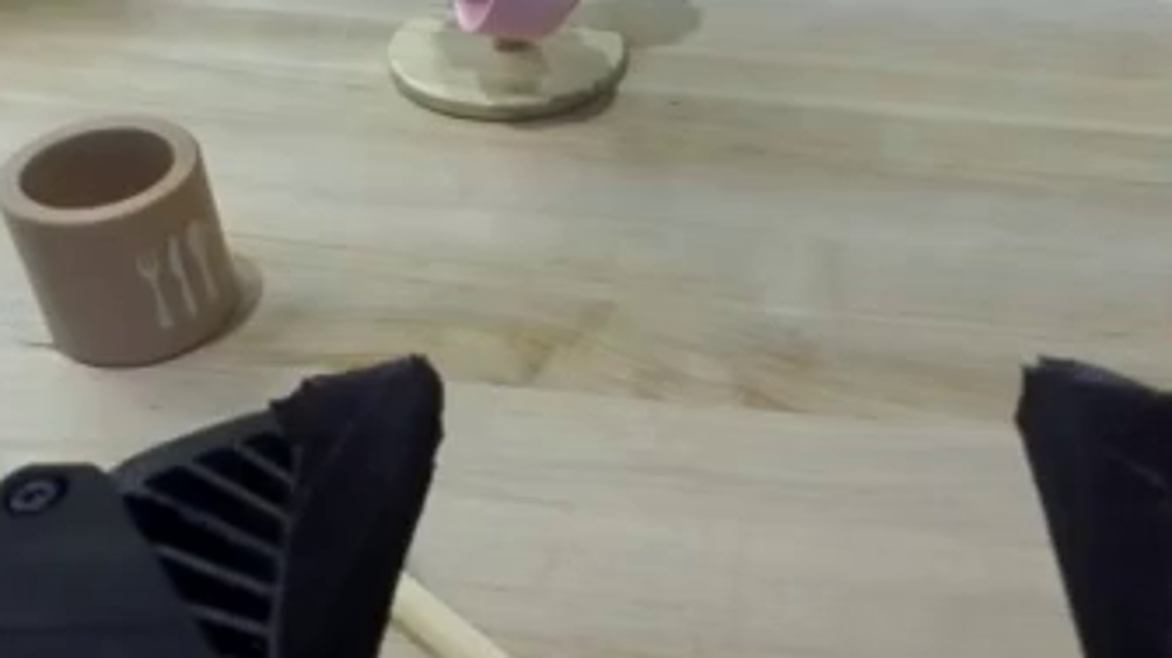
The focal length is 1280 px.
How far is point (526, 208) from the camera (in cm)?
48.2
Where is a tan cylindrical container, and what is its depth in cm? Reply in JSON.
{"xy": [99, 190], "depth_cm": 41.4}
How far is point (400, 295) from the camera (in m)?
0.440
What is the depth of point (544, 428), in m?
0.394
